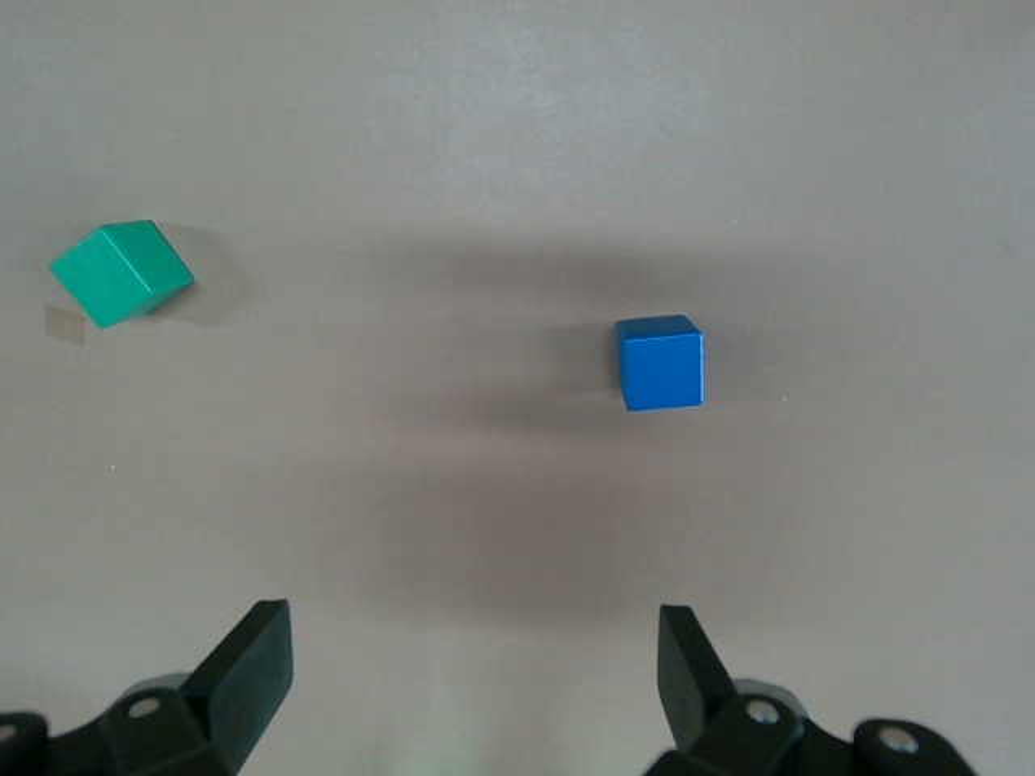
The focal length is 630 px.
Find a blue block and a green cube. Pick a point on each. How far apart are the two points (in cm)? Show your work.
Blue block: at (659, 348), depth ≈ 39.0 cm
Green cube: at (123, 270), depth ≈ 38.7 cm
Offset across the image ≈ 33.8 cm
Depth offset = 39.0 - 38.7 = 0.3 cm
Straight-line distance = sqrt(offset across the image^2 + depth offset^2) = sqrt(33.8^2 + 0.3^2) = 33.8 cm
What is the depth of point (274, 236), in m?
0.426
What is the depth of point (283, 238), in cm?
42.6
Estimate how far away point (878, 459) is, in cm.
46.0
